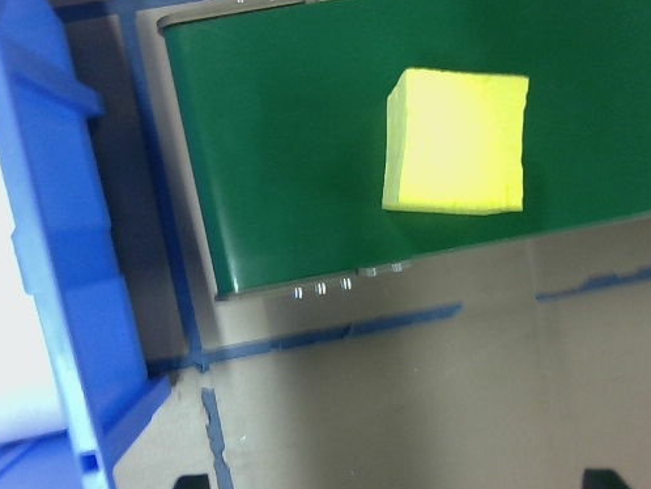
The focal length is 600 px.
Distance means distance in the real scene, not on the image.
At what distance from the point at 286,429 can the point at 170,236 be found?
152 mm

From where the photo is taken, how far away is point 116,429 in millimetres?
300

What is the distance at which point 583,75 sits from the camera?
33.2cm

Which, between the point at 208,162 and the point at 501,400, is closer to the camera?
the point at 208,162

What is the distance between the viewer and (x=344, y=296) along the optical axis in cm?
40.6

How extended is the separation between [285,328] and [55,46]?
0.219 metres

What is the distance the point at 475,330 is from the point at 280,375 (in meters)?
0.137

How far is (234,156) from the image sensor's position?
33.0 cm

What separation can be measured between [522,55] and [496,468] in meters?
0.274

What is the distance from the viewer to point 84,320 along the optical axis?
1.027 ft

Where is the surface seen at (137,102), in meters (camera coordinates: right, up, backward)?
(-0.120, 0.091, -0.397)

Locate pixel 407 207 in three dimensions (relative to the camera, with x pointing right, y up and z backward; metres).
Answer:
(0.043, 0.020, -0.317)

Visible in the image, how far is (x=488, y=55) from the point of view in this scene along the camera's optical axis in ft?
1.087

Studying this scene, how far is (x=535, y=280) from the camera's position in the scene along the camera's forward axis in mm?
408

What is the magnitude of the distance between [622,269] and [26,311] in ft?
1.278

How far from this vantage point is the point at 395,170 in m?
0.314

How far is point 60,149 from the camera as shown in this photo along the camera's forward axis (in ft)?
1.083

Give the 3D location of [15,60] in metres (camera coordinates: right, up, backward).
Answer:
(-0.136, 0.081, -0.274)

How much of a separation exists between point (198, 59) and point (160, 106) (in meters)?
0.081

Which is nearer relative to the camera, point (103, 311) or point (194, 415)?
point (103, 311)

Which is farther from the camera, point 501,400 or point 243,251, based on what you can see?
point 501,400
